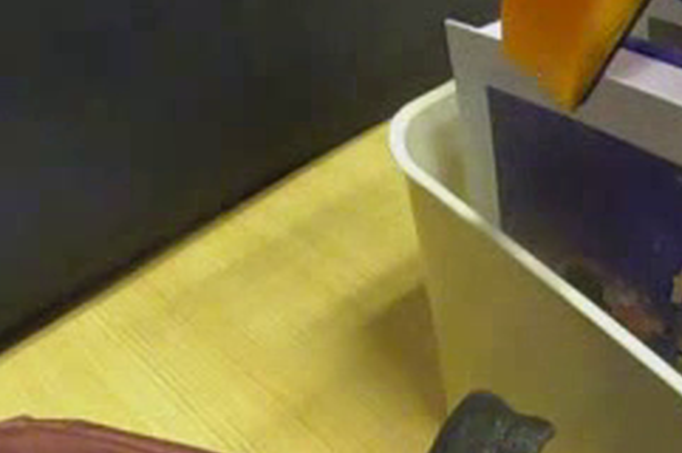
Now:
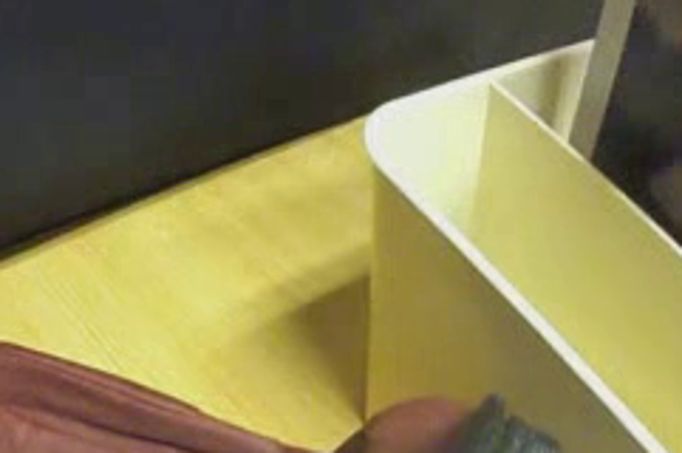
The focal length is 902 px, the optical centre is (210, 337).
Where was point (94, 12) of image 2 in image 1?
[100, 54]
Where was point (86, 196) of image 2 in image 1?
[136, 238]
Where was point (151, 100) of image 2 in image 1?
[180, 132]
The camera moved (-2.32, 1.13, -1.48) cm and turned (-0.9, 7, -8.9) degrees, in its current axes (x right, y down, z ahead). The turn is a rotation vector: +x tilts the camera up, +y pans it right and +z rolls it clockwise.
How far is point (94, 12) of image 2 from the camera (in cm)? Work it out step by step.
Same point in image 1: (100, 54)
Lens distortion: too large to triangulate
Depth ≈ 47.1 cm
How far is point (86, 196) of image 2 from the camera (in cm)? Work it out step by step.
Same point in image 1: (136, 238)
Lens distortion: too large to triangulate
Depth ≈ 57.9 cm
